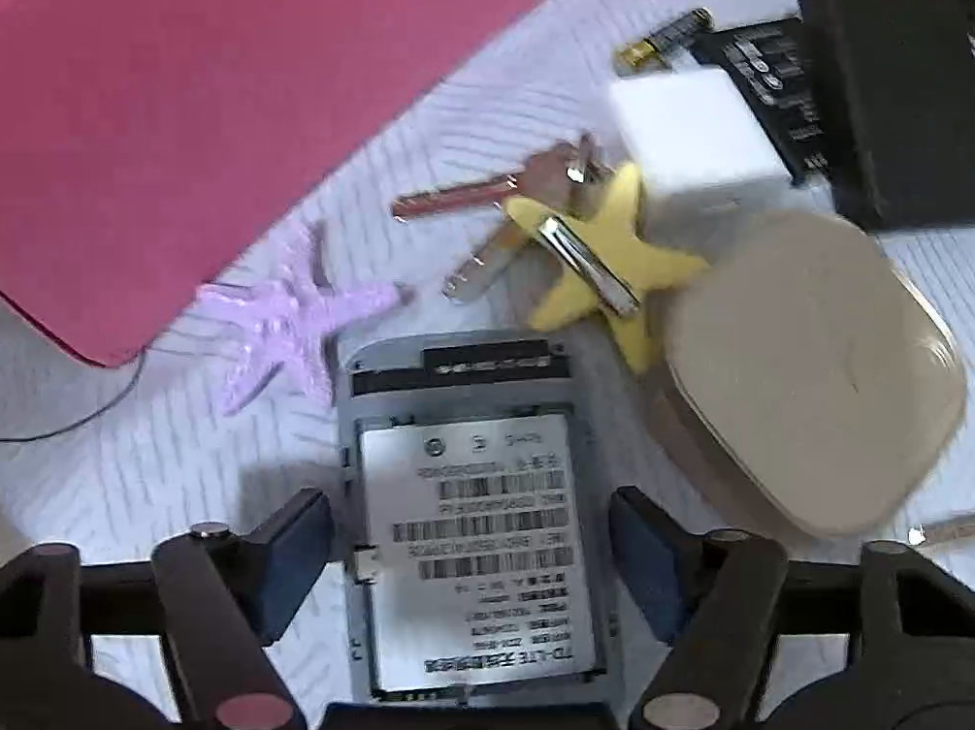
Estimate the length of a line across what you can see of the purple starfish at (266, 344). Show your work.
Actual span ≈ 4.1 cm
Edge pixels: (219, 411), (314, 277)
Span in pixels = √((314 − 219)² + (411 − 277)²) = 164 px
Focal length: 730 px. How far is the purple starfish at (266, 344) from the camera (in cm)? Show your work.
Distance from the camera = focal length × actual span ÷ span in pixels = 730 × 4.1 ÷ 164 = 18.2 cm
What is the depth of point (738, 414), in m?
0.145
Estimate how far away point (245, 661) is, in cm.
6.3
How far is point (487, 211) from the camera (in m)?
0.193
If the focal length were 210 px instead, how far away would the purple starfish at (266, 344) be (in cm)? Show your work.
Distance from the camera = focal length × actual span ÷ span in pixels = 210 × 4.1 ÷ 164 = 5.2 cm
